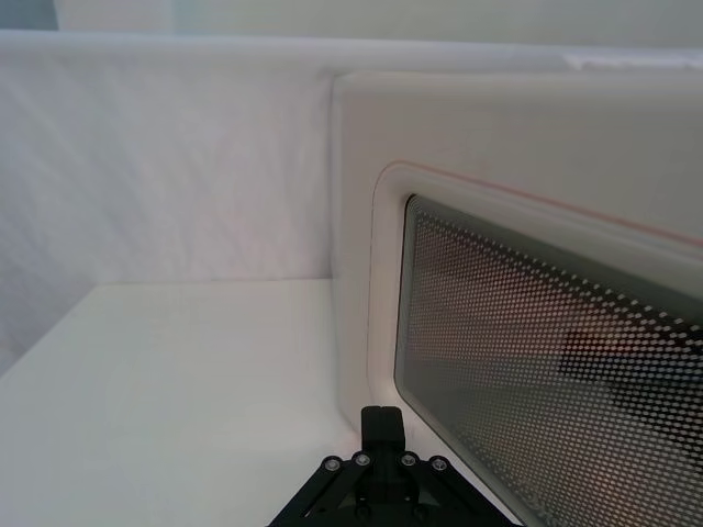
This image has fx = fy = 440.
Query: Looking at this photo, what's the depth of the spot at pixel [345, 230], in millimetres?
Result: around 261 millimeters
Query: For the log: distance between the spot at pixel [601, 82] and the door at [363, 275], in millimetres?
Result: around 172 millimeters
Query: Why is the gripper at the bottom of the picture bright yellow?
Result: The gripper isn't yellow; it's black.
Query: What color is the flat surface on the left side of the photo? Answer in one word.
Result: White
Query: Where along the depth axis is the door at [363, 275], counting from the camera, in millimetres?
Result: around 272 millimeters
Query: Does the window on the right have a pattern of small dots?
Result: Yes, it has a dotted mesh.
